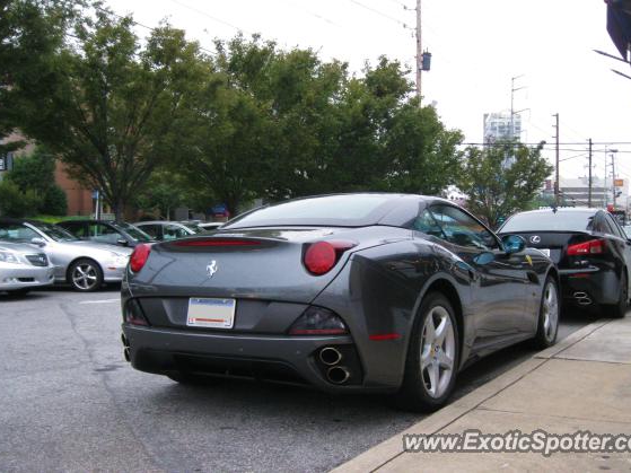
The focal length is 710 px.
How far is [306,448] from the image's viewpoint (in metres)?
3.79

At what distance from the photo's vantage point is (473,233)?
5.61 meters

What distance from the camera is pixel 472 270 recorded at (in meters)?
4.99

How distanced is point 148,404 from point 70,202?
7003cm

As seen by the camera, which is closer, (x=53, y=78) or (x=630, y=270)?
(x=630, y=270)

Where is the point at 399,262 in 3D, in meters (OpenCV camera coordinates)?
(0.49, 0.15, 4.14)

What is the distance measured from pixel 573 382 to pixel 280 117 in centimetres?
2036

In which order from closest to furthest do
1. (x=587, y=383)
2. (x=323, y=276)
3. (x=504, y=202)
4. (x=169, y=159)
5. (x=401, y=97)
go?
(x=323, y=276), (x=587, y=383), (x=169, y=159), (x=401, y=97), (x=504, y=202)

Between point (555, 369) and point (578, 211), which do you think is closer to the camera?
point (555, 369)

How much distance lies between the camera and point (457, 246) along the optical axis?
501cm

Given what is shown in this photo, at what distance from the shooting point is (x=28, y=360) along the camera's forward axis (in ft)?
20.1

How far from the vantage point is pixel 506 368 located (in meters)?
5.95

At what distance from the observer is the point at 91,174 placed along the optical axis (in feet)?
67.3

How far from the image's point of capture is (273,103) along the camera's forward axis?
2475 cm

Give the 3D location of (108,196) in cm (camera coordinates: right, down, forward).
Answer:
(-618, -118, 2121)

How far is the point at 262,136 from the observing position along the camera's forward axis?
77.7ft

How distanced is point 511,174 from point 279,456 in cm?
3720

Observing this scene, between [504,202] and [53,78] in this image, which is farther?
[504,202]

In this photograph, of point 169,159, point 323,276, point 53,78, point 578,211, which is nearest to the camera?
point 323,276

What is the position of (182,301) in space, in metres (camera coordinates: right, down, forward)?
(-0.79, 0.39, 4.20)

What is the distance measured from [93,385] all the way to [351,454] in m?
2.30

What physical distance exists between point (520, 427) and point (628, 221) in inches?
2498

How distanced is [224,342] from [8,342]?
13.3 ft
